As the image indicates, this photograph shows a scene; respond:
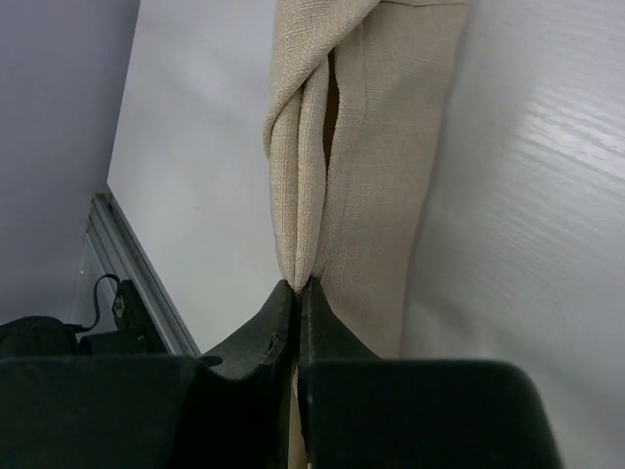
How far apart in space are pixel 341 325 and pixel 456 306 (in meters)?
0.102

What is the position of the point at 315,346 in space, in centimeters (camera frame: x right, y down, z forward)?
(0.0, 2.3, 8.3)

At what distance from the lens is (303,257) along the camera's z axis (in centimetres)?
12.8

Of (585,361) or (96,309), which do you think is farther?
(96,309)

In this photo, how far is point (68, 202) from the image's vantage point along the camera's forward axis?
0.574 m

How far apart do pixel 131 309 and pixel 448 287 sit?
1.302ft

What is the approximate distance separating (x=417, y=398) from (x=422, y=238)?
166mm

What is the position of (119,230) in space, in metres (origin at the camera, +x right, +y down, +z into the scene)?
(-0.270, -0.010, 0.532)

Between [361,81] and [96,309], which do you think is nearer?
[361,81]

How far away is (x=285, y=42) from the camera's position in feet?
0.423

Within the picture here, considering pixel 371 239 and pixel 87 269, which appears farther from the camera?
pixel 87 269

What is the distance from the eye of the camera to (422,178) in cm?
16.4

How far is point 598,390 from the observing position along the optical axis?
0.452ft

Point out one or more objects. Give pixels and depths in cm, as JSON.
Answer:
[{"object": "napkin", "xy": [342, 147], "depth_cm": 13.8}]

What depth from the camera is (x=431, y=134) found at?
0.163 meters

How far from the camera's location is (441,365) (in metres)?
0.033

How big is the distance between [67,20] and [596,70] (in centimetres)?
54.0

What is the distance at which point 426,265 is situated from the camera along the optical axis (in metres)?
0.190
